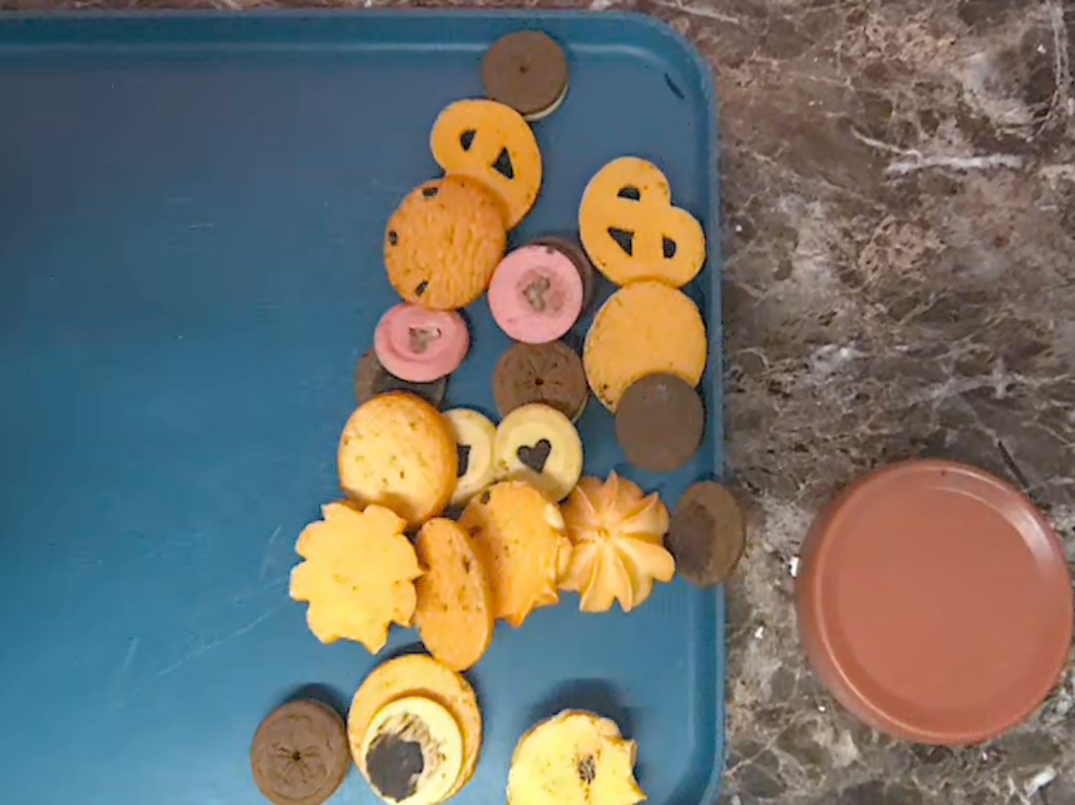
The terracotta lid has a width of 8.5 centimeters.
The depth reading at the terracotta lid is 29.4 centimeters.
